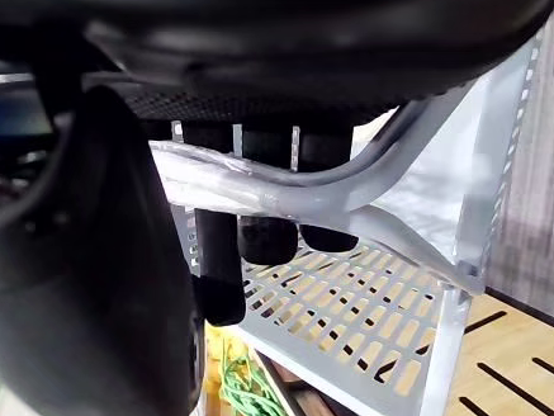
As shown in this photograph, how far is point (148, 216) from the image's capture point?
6.5 cm

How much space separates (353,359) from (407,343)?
42mm

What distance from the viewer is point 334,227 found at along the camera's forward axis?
0.304 ft

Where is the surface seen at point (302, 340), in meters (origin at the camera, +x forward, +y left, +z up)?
(0.280, -0.018, -0.094)

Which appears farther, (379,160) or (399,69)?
(379,160)

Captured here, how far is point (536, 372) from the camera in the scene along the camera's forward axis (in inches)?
25.12

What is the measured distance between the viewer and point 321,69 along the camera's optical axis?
0.058 m

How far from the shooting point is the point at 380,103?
0.233ft

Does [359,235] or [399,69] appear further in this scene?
[359,235]

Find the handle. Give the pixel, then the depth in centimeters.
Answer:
[282, 194], 8.6 centimeters

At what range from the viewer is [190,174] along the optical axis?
9.0cm

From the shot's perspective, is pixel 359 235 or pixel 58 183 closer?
pixel 58 183

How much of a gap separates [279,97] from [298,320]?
252mm

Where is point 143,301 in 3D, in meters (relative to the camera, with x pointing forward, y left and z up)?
(0.069, 0.023, -0.016)

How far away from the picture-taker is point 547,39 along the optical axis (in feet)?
2.705

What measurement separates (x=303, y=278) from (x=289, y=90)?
0.905 feet

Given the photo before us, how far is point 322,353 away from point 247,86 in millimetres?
245

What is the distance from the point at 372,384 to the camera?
0.878 ft
